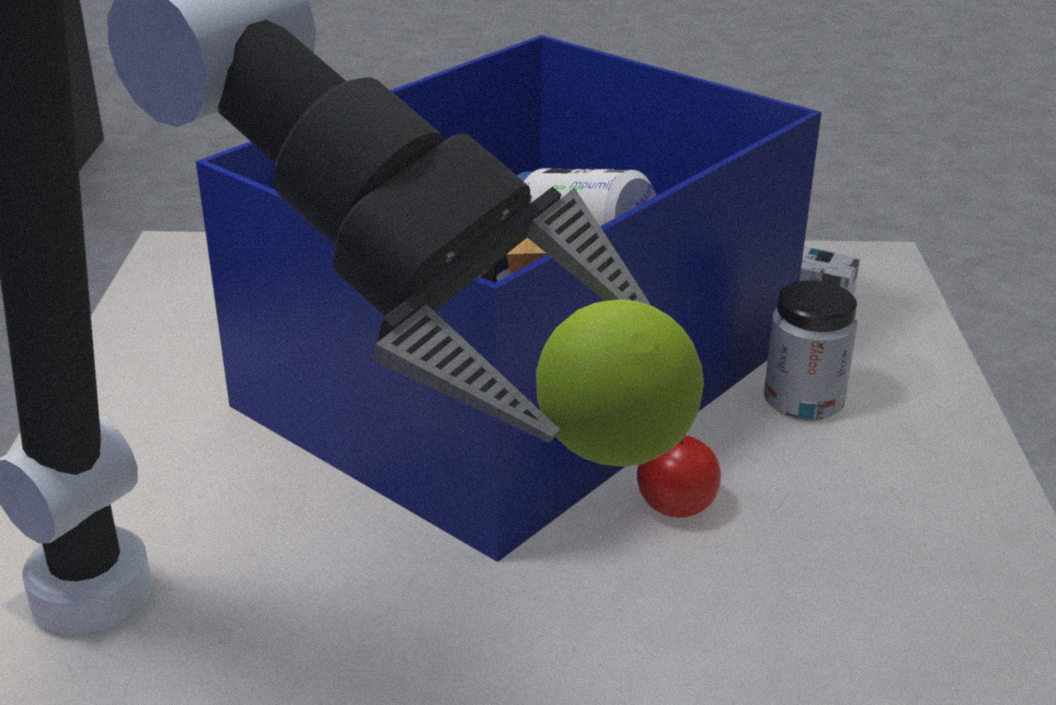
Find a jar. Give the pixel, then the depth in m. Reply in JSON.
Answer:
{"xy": [811, 350], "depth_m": 1.032}

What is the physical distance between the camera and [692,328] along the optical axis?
1025 millimetres

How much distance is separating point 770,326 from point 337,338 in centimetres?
39.8

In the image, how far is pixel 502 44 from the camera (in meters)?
4.130

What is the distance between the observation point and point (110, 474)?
2.710 feet

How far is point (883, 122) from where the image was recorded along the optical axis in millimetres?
3580

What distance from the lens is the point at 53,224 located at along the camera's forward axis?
701 millimetres

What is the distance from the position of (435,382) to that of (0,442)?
1983 mm

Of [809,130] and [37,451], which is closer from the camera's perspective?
[37,451]

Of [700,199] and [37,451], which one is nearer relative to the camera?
[37,451]

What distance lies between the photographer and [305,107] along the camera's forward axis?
0.537m

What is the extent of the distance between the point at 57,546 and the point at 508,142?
1.942 ft

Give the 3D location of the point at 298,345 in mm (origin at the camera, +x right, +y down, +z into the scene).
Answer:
(-173, -5, 980)

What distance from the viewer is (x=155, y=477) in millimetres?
1003

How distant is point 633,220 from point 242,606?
374mm

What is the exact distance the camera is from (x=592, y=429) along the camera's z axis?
49.5 centimetres

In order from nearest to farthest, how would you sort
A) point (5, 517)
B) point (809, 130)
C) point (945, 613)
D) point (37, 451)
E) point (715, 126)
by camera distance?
point (37, 451)
point (945, 613)
point (5, 517)
point (809, 130)
point (715, 126)

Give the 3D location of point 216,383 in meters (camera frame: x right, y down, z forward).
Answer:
(-0.267, 0.027, 1.117)
